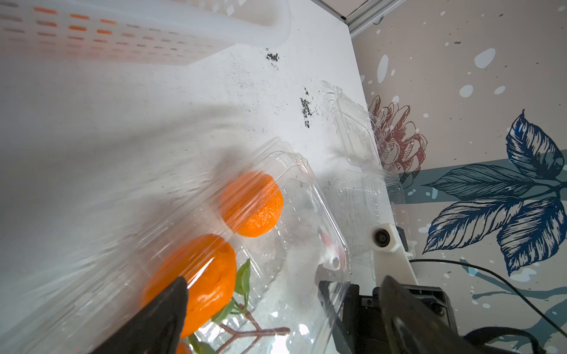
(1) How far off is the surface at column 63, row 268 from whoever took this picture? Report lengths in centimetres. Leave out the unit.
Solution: 12.5
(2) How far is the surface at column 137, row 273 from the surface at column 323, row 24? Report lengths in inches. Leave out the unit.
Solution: 19.9
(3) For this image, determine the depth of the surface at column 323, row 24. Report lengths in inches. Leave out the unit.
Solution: 16.9
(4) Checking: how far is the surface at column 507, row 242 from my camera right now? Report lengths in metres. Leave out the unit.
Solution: 0.440
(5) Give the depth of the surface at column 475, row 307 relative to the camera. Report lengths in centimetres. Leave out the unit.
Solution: 50.9
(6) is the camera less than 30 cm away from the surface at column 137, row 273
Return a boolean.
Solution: True
